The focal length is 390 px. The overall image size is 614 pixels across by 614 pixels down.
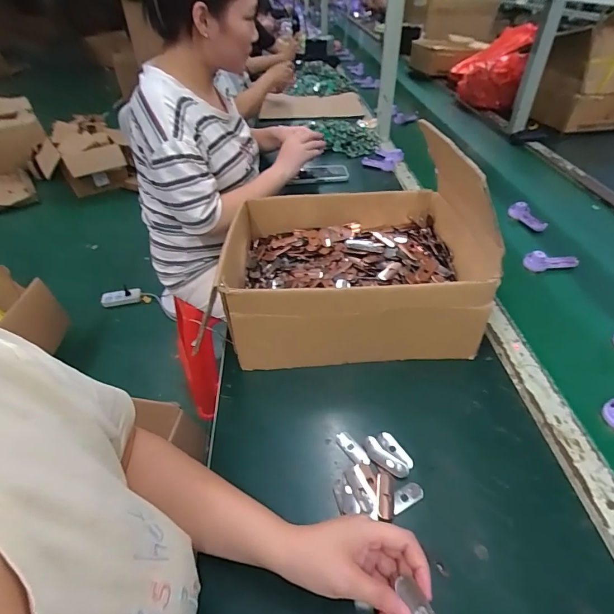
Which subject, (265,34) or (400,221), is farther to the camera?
(265,34)

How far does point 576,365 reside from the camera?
1.915ft

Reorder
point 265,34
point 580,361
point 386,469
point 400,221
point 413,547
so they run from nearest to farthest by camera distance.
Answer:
1. point 413,547
2. point 386,469
3. point 580,361
4. point 400,221
5. point 265,34

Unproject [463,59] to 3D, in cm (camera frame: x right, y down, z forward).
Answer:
(66.7, -105.2, 167.0)

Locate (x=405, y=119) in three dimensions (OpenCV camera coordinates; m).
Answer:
(0.331, -0.634, 1.326)

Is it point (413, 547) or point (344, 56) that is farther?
point (344, 56)

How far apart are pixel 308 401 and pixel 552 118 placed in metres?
1.245

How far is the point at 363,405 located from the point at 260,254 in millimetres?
326

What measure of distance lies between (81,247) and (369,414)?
6.185 feet

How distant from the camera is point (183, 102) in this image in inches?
30.13

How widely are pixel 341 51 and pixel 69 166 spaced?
1592 mm

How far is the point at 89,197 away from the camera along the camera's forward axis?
2150 millimetres

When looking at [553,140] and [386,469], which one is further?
[553,140]

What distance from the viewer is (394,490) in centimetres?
42.6

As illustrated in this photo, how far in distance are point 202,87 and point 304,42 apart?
1.193m

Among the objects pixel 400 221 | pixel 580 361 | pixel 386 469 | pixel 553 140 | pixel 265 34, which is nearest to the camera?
pixel 386 469

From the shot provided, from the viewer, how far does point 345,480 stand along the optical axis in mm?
436

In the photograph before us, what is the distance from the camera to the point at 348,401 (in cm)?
51.8

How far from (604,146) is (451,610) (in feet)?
4.354

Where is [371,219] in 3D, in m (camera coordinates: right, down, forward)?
(0.117, -0.160, 0.716)

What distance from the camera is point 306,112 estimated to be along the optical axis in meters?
1.425

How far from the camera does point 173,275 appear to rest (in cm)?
100.2

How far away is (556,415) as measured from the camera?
1.591 ft
